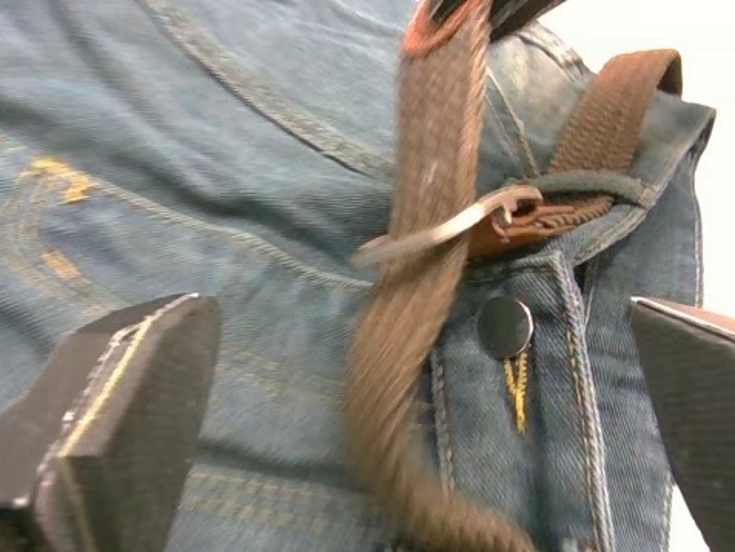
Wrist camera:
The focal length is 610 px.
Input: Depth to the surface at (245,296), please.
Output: about 16.3 centimeters
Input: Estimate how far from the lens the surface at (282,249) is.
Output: about 17.7 centimeters
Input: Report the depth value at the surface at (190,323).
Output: about 8.2 centimeters
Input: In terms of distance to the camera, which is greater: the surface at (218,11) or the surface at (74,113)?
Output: the surface at (218,11)
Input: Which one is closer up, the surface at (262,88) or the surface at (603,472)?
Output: the surface at (603,472)
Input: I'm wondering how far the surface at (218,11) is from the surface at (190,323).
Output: about 18.4 centimeters
